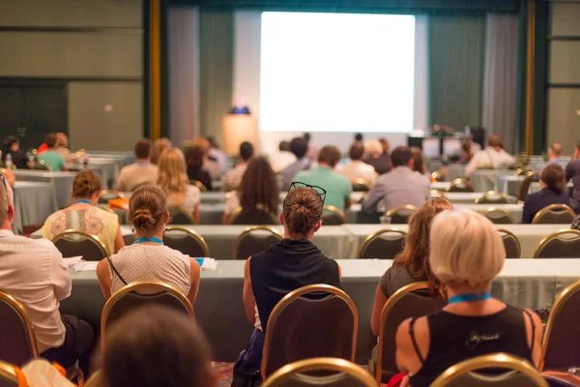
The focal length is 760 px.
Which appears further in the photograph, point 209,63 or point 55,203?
point 209,63

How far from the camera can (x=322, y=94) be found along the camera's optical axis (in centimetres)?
1861

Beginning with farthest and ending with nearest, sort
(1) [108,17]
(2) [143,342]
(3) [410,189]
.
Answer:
(1) [108,17], (3) [410,189], (2) [143,342]

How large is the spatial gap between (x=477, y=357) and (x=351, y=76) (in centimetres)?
1688

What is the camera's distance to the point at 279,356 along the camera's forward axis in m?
2.96

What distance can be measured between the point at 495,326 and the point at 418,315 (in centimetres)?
81

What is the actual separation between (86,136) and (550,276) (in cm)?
1564

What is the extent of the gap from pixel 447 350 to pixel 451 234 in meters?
0.33

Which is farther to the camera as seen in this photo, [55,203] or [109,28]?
[109,28]

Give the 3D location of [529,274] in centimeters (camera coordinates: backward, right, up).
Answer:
(-390, 122, -41)

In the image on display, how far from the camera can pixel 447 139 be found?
17.5 meters

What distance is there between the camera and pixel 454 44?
19266mm

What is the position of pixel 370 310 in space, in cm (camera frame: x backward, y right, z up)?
(-398, 42, -61)

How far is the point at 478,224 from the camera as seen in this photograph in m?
2.17

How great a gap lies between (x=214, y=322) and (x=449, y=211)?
80.7 inches

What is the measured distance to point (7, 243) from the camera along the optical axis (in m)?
3.19

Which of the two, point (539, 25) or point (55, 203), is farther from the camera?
point (539, 25)

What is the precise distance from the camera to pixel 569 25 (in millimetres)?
18703

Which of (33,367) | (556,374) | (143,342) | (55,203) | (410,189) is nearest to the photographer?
(143,342)

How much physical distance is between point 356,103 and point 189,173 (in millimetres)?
10207

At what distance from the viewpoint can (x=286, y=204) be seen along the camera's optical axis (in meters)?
3.30

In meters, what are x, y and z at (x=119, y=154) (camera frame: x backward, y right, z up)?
(-17.34, -3.88, 0.89)

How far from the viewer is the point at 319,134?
18672 mm
